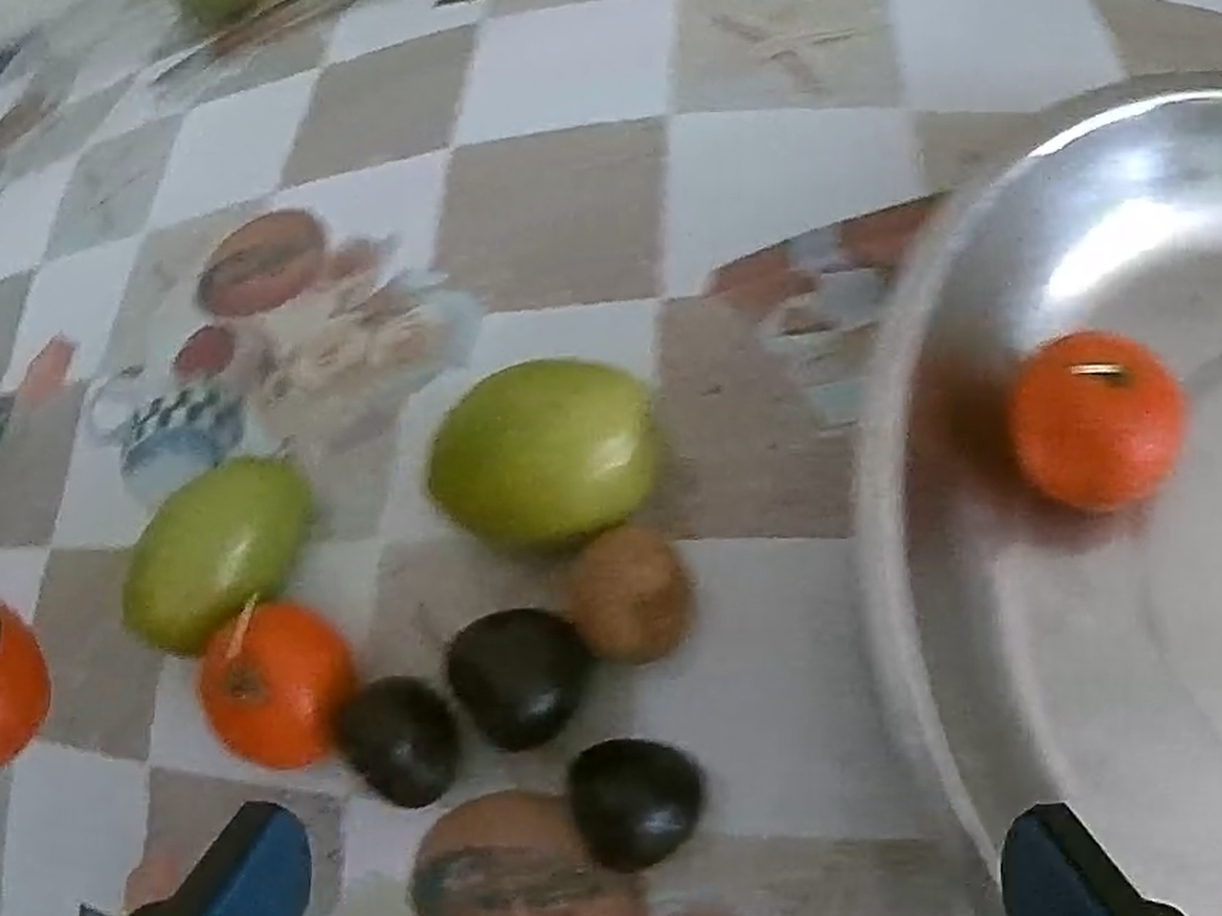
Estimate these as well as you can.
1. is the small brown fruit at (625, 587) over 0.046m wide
no
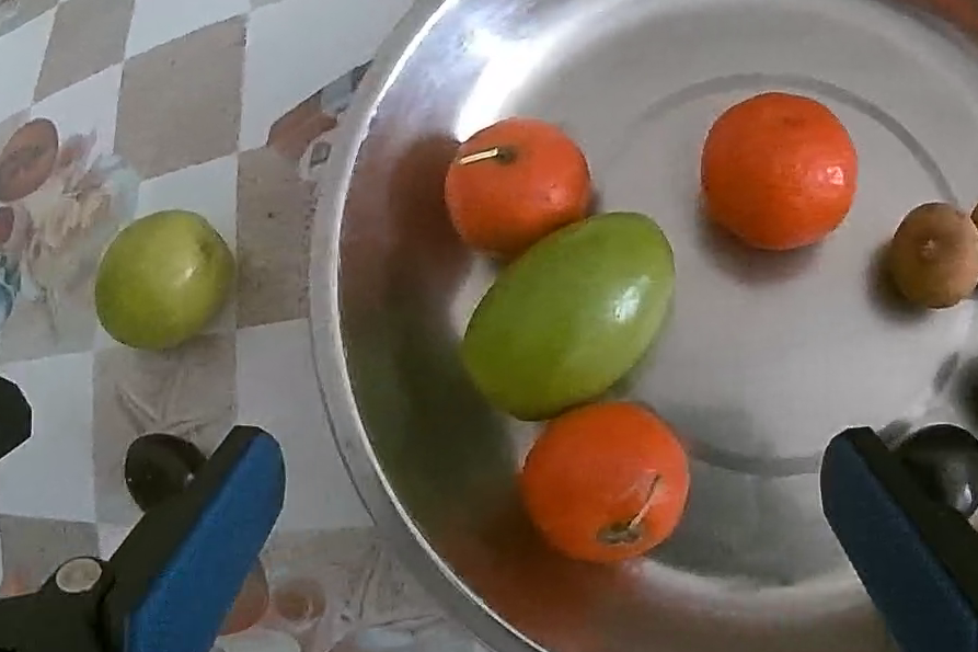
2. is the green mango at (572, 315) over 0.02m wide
yes
